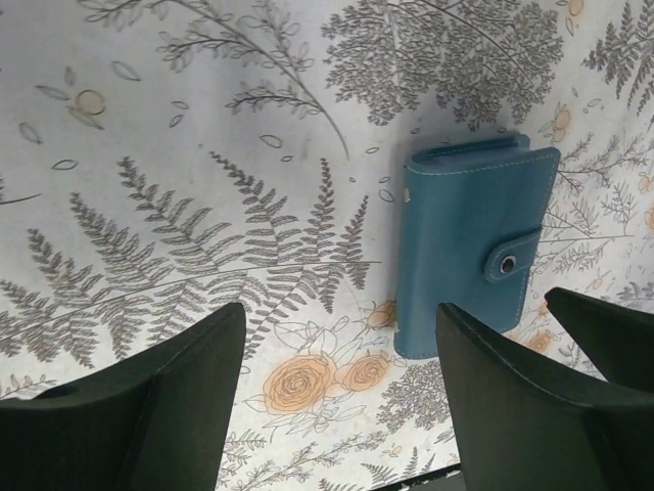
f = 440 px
In the depth comparison of the spot at pixel (268, 235) and the spot at pixel (139, 94), the closer one is the spot at pixel (139, 94).
In camera coordinates, the spot at pixel (536, 78) has a depth of 7.9 inches.
From the camera's viewpoint, the farther of the spot at pixel (238, 182) and the spot at pixel (558, 76) is the spot at pixel (558, 76).
